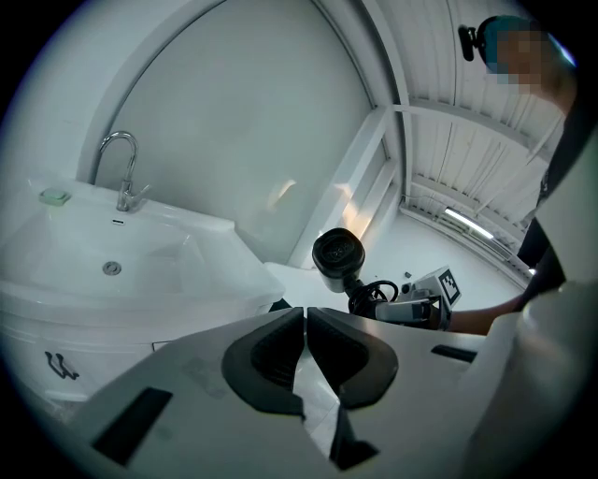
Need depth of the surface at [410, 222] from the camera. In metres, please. 3.360 m
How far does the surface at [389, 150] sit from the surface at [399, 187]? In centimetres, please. 120.2 cm
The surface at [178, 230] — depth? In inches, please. 17.4 in
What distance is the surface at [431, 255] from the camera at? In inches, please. 120.0 in
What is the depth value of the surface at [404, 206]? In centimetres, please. 336.6 cm
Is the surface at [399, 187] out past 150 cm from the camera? Yep
